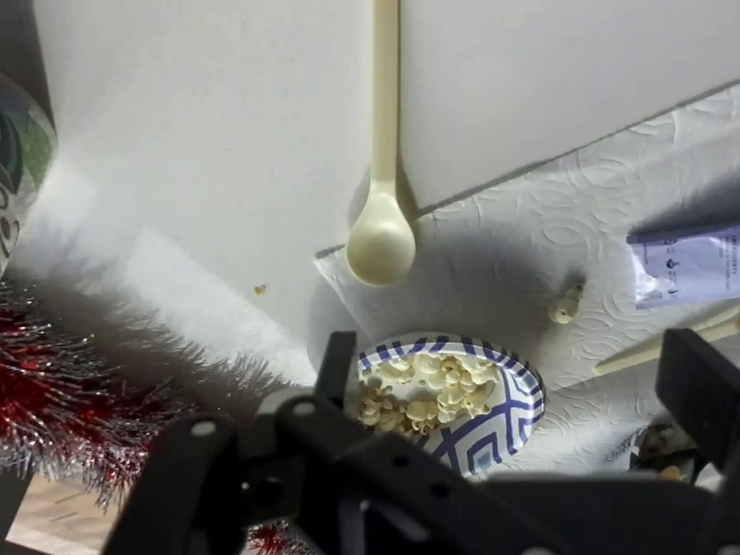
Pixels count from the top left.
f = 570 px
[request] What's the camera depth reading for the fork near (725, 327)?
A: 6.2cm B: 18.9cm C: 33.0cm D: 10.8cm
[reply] C: 33.0cm
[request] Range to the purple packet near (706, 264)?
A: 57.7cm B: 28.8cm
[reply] B: 28.8cm
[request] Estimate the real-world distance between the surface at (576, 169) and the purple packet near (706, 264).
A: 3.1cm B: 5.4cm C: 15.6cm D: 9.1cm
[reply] D: 9.1cm
